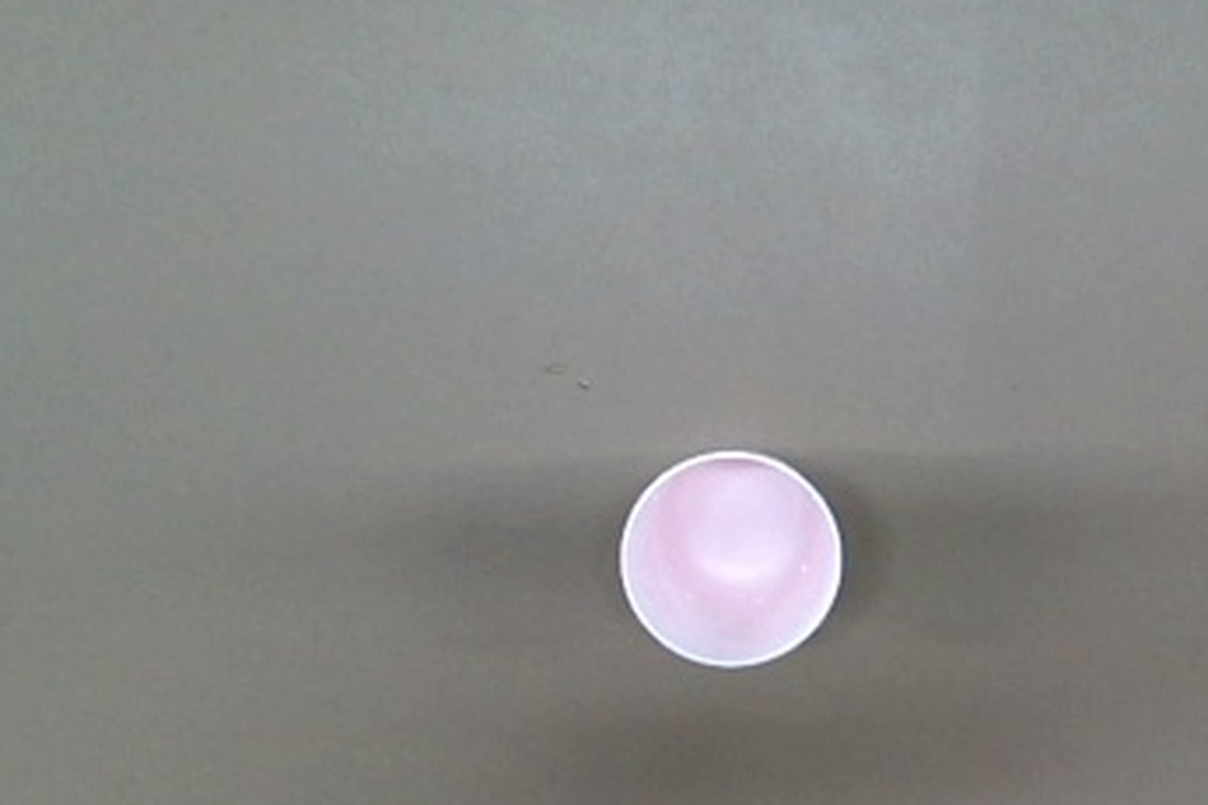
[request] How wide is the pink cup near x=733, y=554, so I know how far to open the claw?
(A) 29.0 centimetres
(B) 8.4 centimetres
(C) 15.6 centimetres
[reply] B
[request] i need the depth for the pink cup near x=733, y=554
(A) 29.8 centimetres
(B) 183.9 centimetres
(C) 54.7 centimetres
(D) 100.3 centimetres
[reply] C
